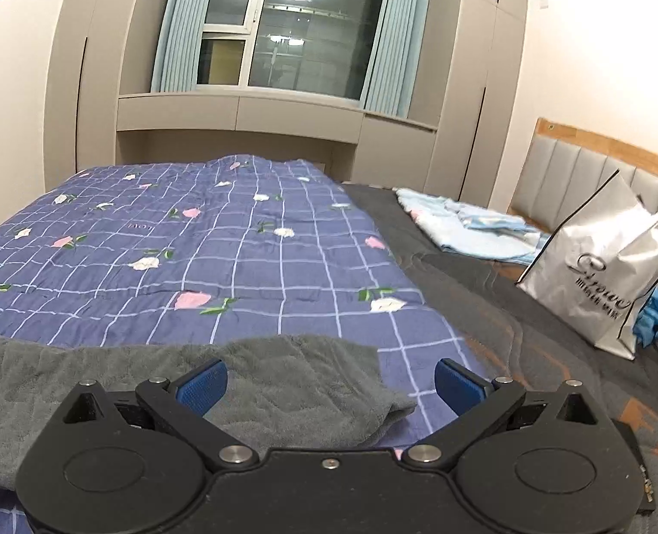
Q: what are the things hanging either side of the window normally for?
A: Blocking light and giving privacy
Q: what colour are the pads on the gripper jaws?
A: Blue
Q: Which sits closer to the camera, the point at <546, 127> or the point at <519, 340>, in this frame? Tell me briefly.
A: The point at <519, 340> is nearer the lens.
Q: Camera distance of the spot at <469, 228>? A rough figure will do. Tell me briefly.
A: Somewhere near 0.92 metres.
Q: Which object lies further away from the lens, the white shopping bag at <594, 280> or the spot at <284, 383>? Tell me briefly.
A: That's the white shopping bag.
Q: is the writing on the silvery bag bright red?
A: No, it's black
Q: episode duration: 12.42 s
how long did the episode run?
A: The episode ran for 12.42 s.
